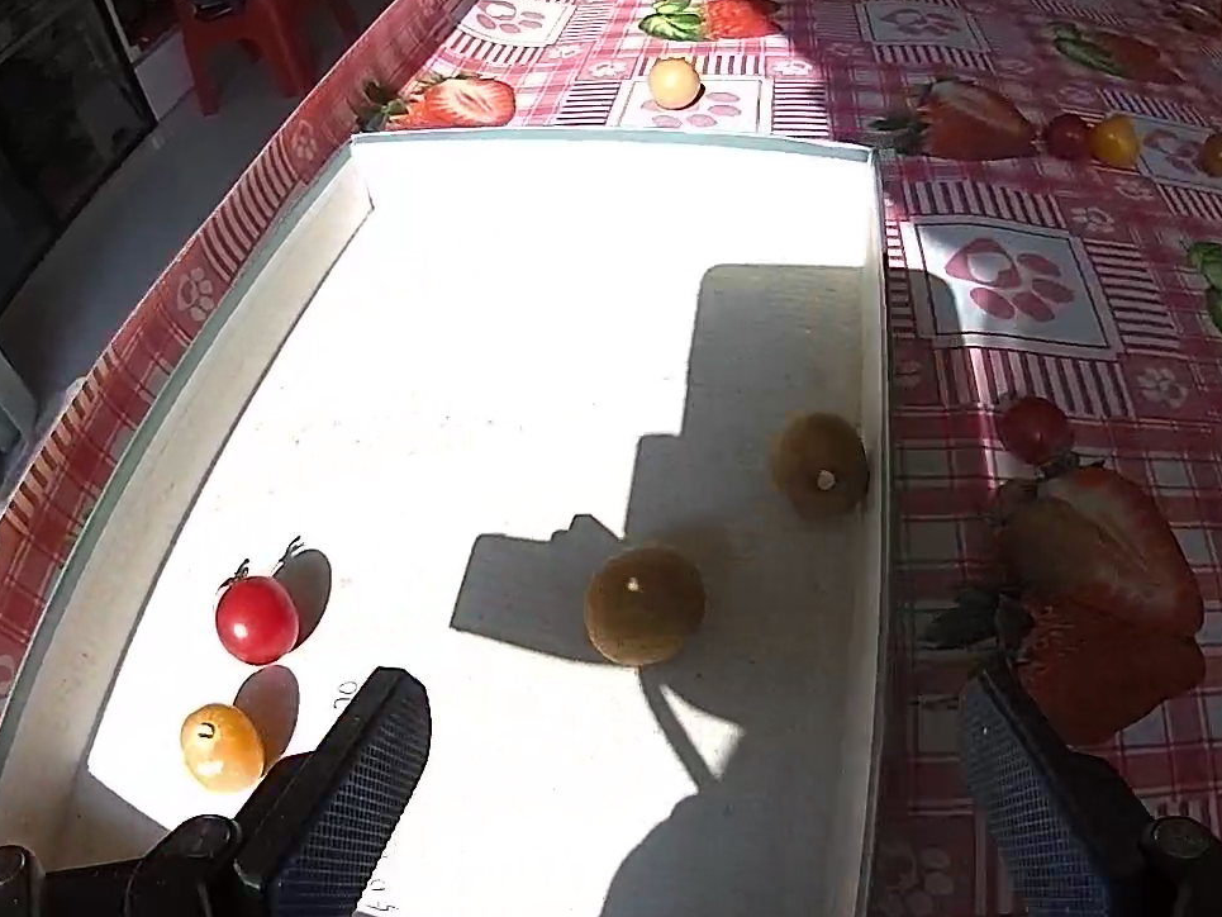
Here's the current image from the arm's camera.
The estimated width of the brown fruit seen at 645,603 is 2.7 centimetres.
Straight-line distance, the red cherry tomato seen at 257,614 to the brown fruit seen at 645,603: 9.7 centimetres.
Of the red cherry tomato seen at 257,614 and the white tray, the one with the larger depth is the white tray.
